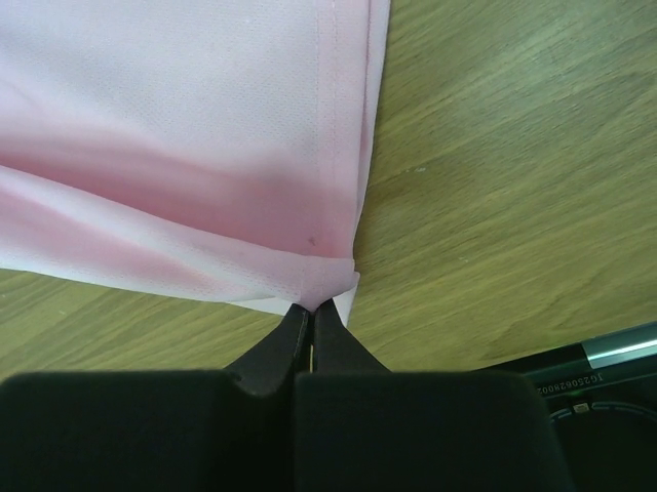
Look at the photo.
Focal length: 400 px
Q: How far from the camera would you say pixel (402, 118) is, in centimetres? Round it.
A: about 15 centimetres
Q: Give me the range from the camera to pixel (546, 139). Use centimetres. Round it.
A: about 15 centimetres
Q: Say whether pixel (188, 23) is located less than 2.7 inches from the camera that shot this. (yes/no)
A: no
